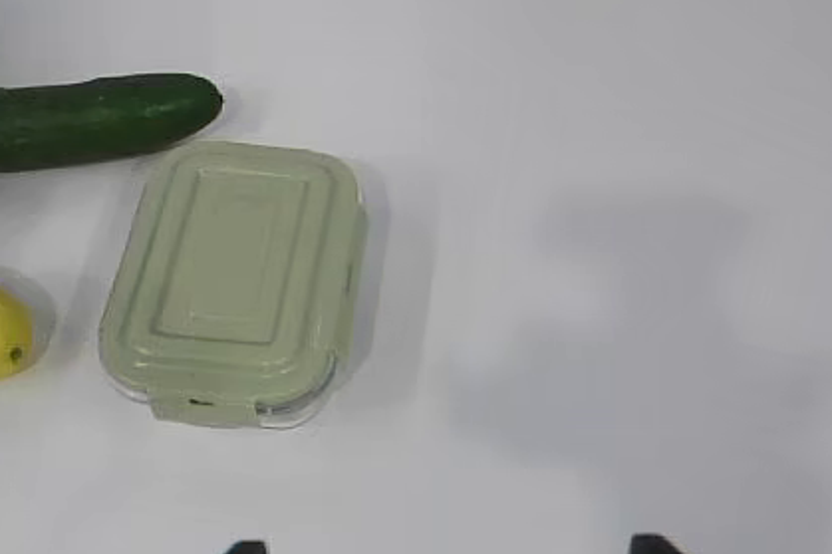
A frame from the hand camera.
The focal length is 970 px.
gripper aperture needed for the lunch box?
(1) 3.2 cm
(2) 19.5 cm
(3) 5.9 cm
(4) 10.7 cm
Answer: 4
